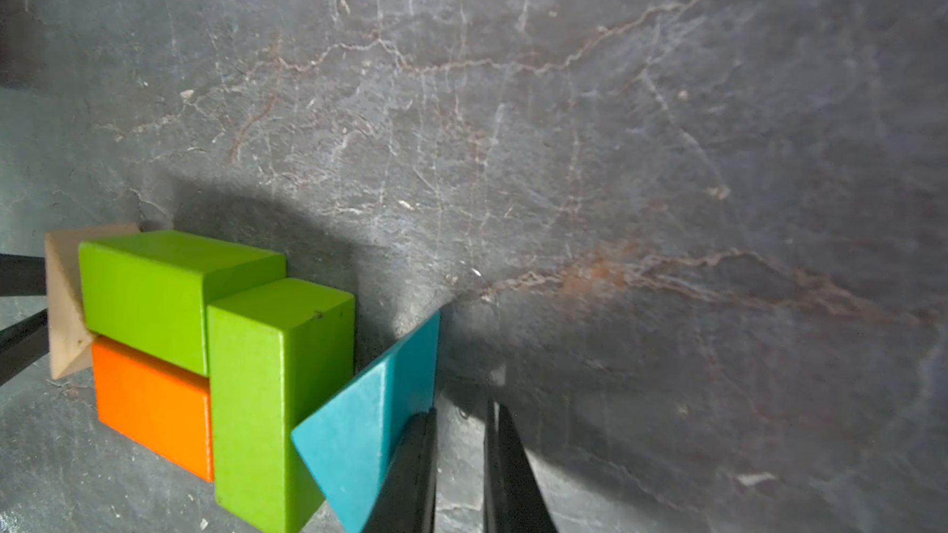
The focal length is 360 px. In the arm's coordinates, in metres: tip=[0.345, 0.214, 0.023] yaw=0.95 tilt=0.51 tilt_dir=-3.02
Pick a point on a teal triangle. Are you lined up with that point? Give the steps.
Teal triangle: at (366, 427)
Spot straight below the gripper: (483, 416)
Offset right in the image ≈ -0.019 m
Offset up in the image ≈ 0.011 m (as if seen from straight overhead; perspective puts the point's pixel below the landing spot)
Image right, in the arm's axes = (cos(yaw), sin(yaw)) = (cos(0.95), sin(0.95)) = (0.582, 0.813)
Image up, in the arm's axes = (-sin(yaw), cos(yaw)) = (-0.813, 0.582)
Move = offset right * image right + offset up * image up = -0.019 * (0.582, 0.813) + 0.011 * (-0.813, 0.582) = (-0.020, -0.009) m
New position = tip + move = (0.345, 0.214) + (-0.020, -0.009) = (0.325, 0.205) m
Distance to move = sqrt((-0.020)^2 + (-0.009)^2) = 0.022 m
Lined up (within 0.02 m)? 0.022 >= 0.02, so no
